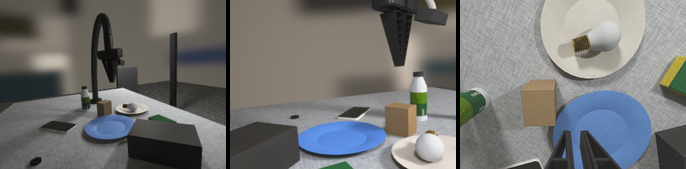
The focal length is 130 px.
- foreground pick, the spot at 472,142 vs the plate at 581,21: The plate at 581,21.
- the box at 539,103 depth (from camera): 189 mm.
- measured depth of the bulb at 598,38: 198 mm.
- depth reading for the spot at 667,69: 271 mm.
- far object the spot at 598,139 vs the spot at 601,7: The spot at 598,139.
- sensor-to-spot at 510,97 distance: 256 mm.
- the spot at 527,38 depth (from camera): 231 mm.
- depth to the spot at 501,45: 229 mm.
